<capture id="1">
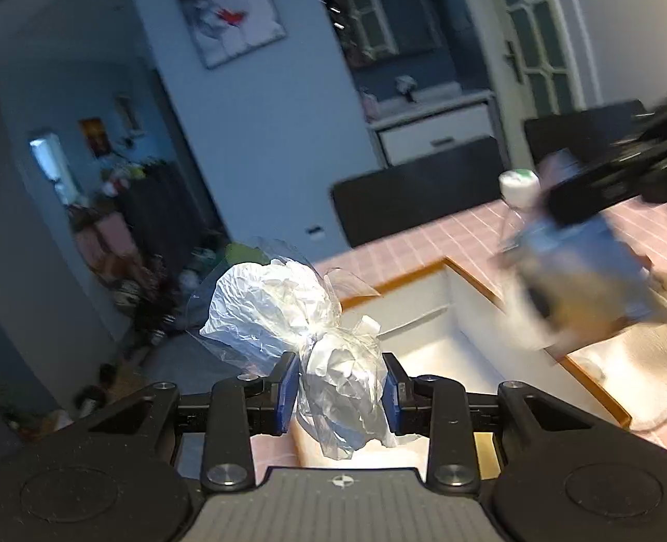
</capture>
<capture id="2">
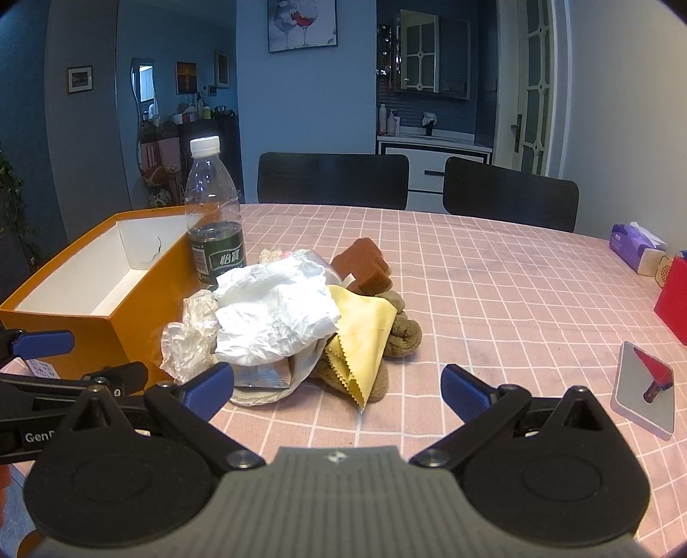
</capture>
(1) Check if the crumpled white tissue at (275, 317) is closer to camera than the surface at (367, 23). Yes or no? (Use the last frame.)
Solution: Yes.
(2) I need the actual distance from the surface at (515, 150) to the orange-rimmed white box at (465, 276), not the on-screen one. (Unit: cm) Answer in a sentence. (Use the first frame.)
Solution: The straight-line distance between the surface at (515, 150) and the orange-rimmed white box at (465, 276) is 199 centimeters.
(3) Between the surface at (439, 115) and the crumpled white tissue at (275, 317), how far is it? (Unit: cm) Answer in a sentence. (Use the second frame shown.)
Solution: The crumpled white tissue at (275, 317) and the surface at (439, 115) sit about 249 centimeters from each other.
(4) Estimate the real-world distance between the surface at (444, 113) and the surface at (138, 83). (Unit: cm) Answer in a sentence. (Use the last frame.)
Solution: The real-world distance between the surface at (444, 113) and the surface at (138, 83) is approximately 263 centimeters.
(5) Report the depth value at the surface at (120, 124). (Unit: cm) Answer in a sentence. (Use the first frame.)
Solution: The distance from the camera to the surface at (120, 124) comes out to 315 centimeters.
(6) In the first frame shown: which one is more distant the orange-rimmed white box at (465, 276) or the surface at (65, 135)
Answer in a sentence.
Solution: Comparing how far the orange-rimmed white box at (465, 276) and the surface at (65, 135) are from the camera, the farther is the surface at (65, 135).
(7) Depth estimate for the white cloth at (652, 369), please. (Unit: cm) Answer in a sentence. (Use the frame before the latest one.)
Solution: Measured from the camera, the white cloth at (652, 369) is 30 centimeters away.
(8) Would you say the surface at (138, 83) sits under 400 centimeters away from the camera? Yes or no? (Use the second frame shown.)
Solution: Yes.
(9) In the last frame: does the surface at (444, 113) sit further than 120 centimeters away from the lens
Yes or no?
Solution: Yes.
